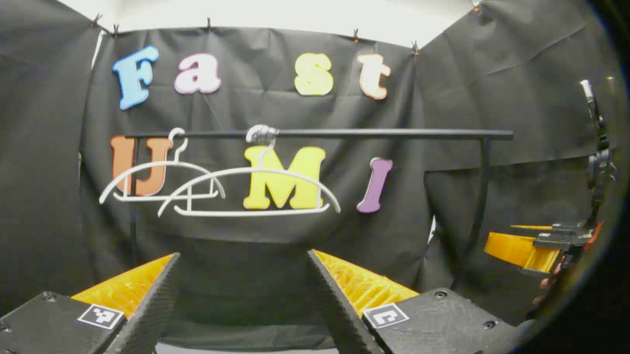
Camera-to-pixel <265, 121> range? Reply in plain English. Pixel <265, 121> sits 944 millimetres from the camera.
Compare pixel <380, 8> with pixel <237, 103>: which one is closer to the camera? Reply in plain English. Comparing how far pixel <380, 8> and pixel <237, 103> are from the camera, the nearer is pixel <237, 103>.
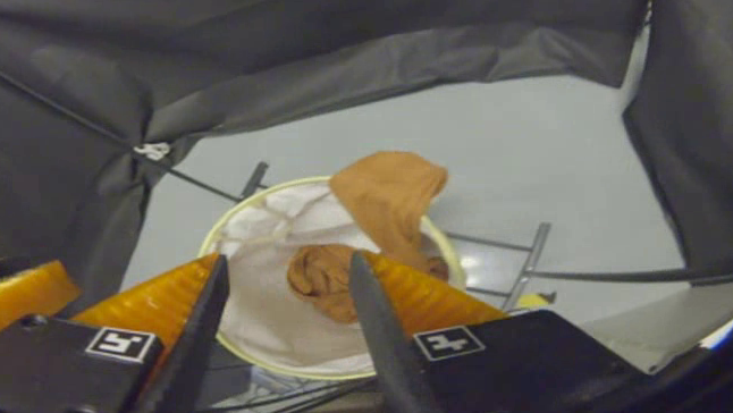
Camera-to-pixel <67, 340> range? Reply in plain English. Pixel <67, 340> sits 70 millimetres from the camera.
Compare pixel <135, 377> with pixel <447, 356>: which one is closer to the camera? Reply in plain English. Comparing how far pixel <135, 377> and pixel <447, 356> are from the camera, the nearer is pixel <135, 377>.
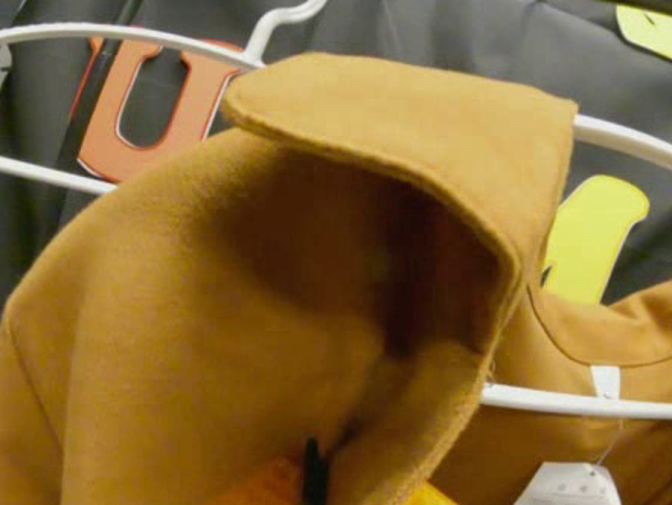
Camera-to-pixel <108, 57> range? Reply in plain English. Pixel <108, 57> sits 310 millimetres from the camera.
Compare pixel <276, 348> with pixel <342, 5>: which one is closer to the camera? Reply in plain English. Comparing how far pixel <276, 348> and pixel <342, 5> are from the camera, the nearer is pixel <276, 348>.
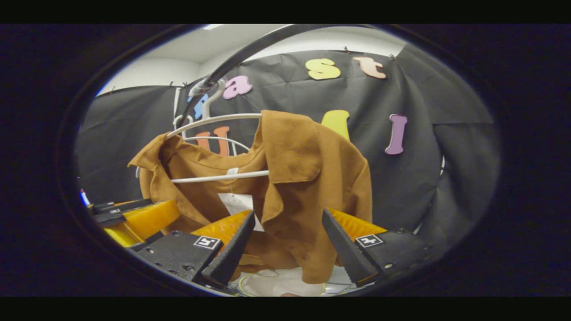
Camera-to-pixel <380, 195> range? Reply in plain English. Pixel <380, 195> sits 752 millimetres from the camera.
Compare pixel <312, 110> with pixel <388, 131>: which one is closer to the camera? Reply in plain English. Comparing how far pixel <312, 110> and pixel <388, 131> are from the camera, the nearer is pixel <388, 131>.
